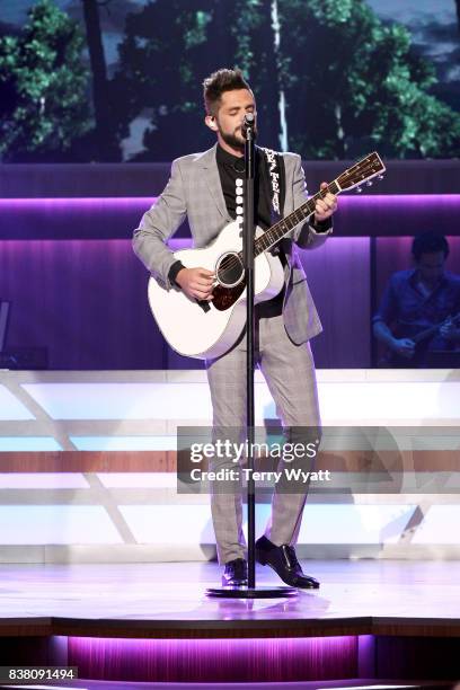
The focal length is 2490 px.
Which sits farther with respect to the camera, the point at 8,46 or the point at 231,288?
the point at 8,46

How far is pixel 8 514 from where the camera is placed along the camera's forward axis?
9945 mm

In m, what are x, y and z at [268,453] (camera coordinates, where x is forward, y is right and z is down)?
(9.86, 0.15, 0.43)

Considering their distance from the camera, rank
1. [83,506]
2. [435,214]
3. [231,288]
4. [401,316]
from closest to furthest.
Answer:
[231,288] < [83,506] < [401,316] < [435,214]

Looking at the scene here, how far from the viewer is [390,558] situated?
9.81 m

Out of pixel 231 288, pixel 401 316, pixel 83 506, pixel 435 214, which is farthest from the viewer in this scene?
pixel 435 214

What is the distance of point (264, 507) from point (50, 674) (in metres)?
3.76

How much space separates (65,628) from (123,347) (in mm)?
9685

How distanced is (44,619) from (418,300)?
283 inches

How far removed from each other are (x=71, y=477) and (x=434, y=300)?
397 cm

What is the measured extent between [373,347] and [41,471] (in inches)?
235

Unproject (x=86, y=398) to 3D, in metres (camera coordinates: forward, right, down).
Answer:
(10.03, -0.58, 0.22)

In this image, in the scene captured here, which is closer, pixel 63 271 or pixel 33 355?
pixel 33 355

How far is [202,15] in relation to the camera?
1595 cm

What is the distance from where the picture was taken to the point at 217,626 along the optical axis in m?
6.16

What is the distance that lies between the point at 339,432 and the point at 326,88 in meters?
6.39

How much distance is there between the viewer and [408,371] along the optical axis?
10000mm

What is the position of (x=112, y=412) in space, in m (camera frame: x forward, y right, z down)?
(10.05, -0.48, 0.27)

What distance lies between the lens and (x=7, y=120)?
642 inches

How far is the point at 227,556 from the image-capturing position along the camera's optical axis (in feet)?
24.7

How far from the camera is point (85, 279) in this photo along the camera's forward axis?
52.7 ft

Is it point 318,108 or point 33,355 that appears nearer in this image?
point 33,355

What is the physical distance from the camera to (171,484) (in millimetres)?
9984
